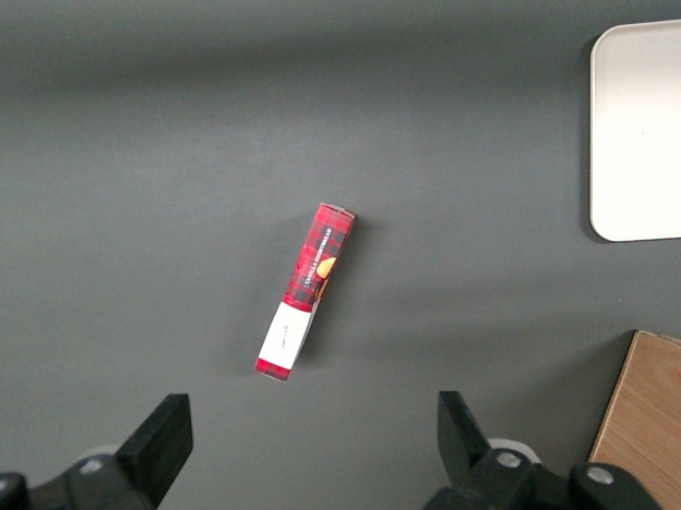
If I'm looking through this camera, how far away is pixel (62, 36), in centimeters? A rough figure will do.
54 cm
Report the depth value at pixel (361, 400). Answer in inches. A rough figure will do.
23 in
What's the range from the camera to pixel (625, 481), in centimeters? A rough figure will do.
9 cm
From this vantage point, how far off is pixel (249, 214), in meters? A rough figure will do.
0.56 m
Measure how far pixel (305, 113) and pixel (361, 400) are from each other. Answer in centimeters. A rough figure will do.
39 cm
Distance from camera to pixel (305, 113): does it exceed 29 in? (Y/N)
N
